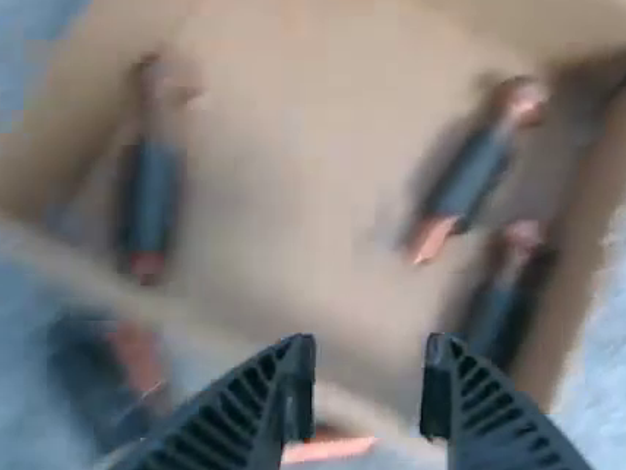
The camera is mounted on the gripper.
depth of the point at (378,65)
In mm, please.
~235 mm

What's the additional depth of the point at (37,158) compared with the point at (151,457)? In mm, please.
~97 mm

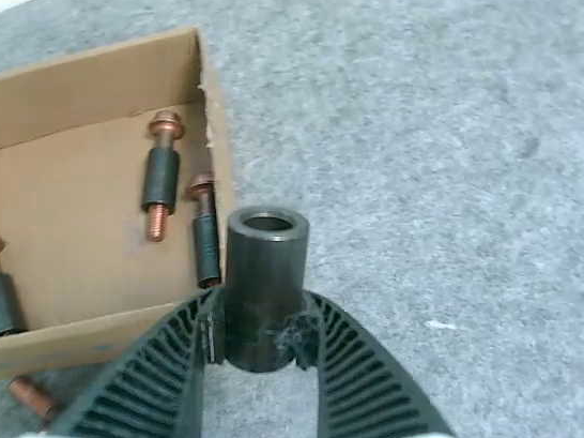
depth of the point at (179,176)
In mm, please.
~271 mm

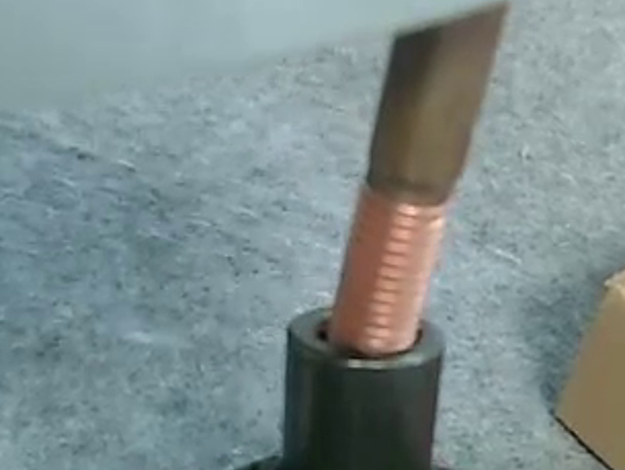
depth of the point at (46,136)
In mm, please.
~323 mm

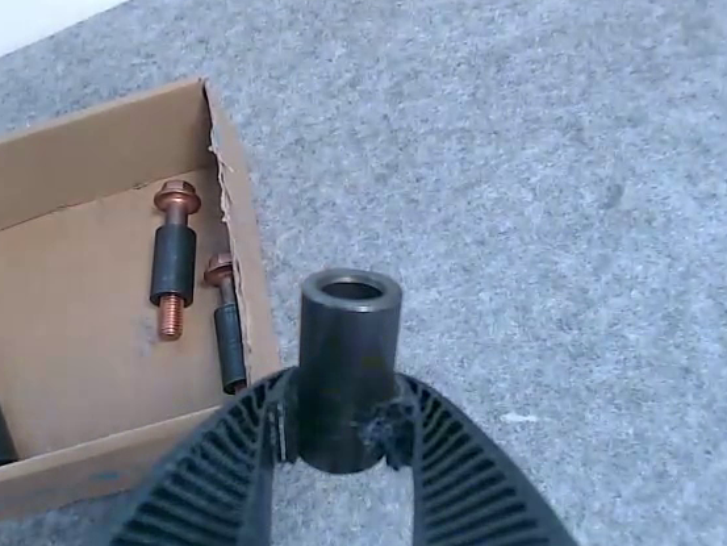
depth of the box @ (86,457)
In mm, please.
~190 mm

